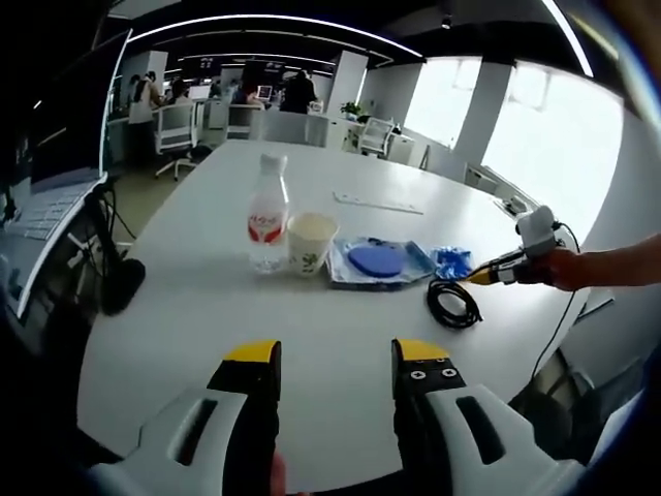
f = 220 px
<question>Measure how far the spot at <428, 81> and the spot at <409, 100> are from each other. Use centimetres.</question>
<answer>~64.5 centimetres</answer>
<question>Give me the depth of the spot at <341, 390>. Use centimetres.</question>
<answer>~20.4 centimetres</answer>
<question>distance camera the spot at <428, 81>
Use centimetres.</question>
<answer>~310.2 centimetres</answer>
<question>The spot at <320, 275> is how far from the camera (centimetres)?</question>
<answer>~33.9 centimetres</answer>
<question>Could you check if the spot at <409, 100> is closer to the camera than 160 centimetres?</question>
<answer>No</answer>
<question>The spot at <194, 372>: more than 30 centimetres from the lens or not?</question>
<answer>No</answer>
